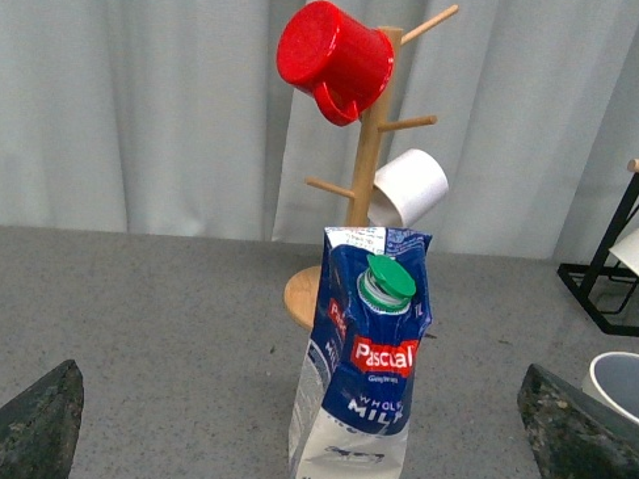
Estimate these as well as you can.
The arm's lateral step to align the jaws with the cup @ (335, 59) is fifty-six millimetres to the right.
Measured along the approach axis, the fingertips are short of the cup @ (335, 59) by three hundred forty-six millimetres.
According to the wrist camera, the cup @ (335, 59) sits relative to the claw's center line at seventeen millimetres up.
